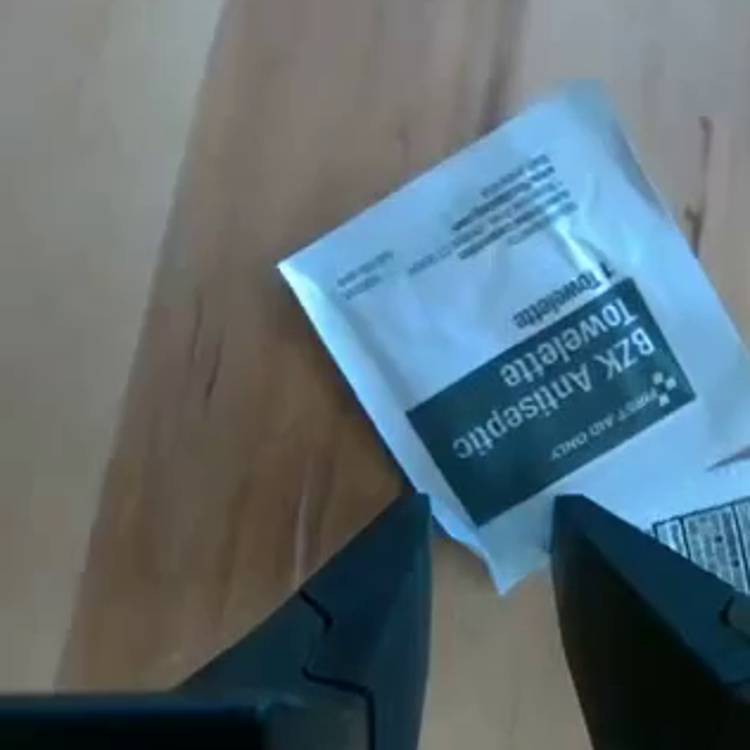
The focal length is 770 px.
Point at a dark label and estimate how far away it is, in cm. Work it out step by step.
Pixel: (585, 383)
Edge pixels: (441, 469), (661, 338)
Size in pixels = sqrt((661 - 441)^2 + (469 - 338)^2) = 256 px
Real size: about 3.5 cm
Depth = focal length * real size / size in pixels = 770 * 3.5 / 256 = 10.5 cm
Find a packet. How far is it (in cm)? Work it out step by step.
Pixel: (511, 300)
Edge pixels: (434, 169), (627, 494)
Size in pixels = sqrt((627 - 434)^2 + (494 - 169)^2) = 378 px
Real size: about 5.1 cm
Depth = focal length * real size / size in pixels = 770 * 5.1 / 378 = 10.4 cm
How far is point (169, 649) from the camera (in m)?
0.10
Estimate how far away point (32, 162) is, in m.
0.10
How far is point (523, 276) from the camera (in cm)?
10.2
